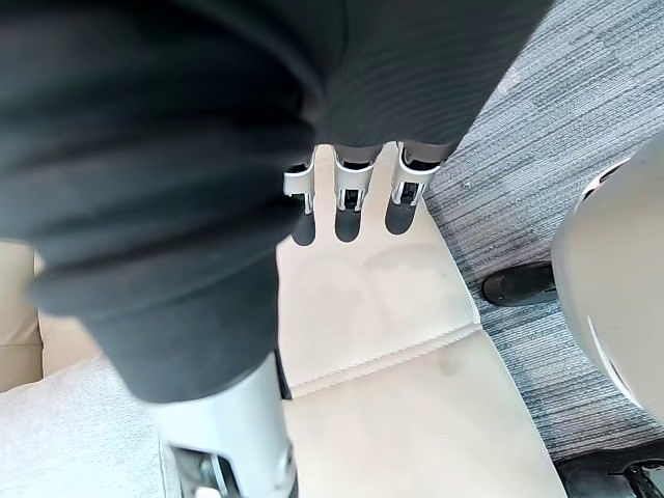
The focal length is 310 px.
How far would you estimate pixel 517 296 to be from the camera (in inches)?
21.54

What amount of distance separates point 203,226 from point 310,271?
0.803 ft

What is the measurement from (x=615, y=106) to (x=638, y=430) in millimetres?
528

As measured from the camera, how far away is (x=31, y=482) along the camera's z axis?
0.259 m

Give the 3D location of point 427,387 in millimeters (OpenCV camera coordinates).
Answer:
(85, 102, 254)

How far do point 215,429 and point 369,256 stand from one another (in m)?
0.236

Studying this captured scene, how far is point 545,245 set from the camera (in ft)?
1.825

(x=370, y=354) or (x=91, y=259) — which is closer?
(x=91, y=259)

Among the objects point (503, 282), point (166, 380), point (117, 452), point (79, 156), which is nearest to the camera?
point (79, 156)

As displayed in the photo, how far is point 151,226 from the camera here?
2.04 inches

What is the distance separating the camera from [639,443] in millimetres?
467

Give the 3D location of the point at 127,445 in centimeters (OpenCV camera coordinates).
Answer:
(-16.9, 15.8, 26.9)

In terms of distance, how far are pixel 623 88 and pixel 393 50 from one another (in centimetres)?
72.1

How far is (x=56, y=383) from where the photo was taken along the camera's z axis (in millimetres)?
307

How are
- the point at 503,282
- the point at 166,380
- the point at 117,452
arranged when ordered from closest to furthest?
the point at 166,380, the point at 117,452, the point at 503,282

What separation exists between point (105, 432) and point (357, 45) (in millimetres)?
345

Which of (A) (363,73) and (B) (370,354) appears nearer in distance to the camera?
(A) (363,73)

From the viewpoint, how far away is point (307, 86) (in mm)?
60

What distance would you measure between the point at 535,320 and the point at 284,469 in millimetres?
611

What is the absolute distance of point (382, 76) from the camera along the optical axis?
68mm

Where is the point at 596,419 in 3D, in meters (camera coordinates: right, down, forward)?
(0.439, 0.255, 0.498)

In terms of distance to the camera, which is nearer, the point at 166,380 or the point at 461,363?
the point at 166,380

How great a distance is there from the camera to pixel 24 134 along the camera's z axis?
0.041 m
